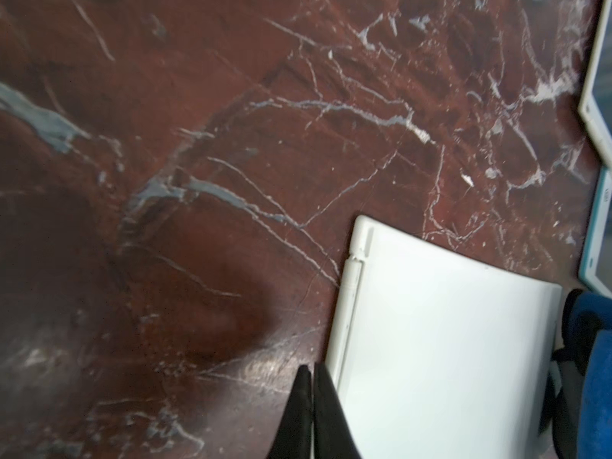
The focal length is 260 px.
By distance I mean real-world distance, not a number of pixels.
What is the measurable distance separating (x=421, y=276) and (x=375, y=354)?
0.164ft

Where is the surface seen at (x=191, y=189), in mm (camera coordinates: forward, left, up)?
(95, 42, 14)

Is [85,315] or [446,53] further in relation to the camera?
[446,53]

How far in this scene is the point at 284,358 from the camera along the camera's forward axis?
0.116 m

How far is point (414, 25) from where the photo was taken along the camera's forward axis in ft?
0.461

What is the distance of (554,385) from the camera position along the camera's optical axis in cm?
24.9

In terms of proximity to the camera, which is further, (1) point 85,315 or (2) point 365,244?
(2) point 365,244

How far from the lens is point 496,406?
199 millimetres

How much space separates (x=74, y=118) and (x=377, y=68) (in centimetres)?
12.7

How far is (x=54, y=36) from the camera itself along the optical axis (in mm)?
77

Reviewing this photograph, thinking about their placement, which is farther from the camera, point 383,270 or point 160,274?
point 383,270

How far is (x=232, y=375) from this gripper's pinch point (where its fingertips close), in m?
0.034

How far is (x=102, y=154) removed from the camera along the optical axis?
83mm

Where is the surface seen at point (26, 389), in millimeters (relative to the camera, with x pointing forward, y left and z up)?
(79, 83, -44)

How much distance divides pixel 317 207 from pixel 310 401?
0.072 meters

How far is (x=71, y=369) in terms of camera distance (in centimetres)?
8.3

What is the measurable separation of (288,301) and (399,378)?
85 mm

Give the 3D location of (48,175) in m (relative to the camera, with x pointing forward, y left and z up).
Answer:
(0.078, 0.076, 0.015)

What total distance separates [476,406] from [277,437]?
194 millimetres

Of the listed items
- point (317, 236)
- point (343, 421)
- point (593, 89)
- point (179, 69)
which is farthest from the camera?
point (593, 89)

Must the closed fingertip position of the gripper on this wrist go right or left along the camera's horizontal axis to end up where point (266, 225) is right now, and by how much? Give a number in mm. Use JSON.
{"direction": "left", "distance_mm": 19}

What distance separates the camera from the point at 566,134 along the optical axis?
0.767 feet

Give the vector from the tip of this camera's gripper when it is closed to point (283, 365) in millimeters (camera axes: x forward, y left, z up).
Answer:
(21, 12, -7)

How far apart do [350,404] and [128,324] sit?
108 mm

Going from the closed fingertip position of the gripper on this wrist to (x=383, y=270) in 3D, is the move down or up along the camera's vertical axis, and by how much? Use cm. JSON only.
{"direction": "up", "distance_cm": 3.0}

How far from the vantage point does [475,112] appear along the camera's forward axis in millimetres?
169

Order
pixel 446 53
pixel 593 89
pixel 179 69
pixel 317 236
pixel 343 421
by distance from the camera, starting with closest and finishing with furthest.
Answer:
pixel 343 421 < pixel 179 69 < pixel 317 236 < pixel 446 53 < pixel 593 89
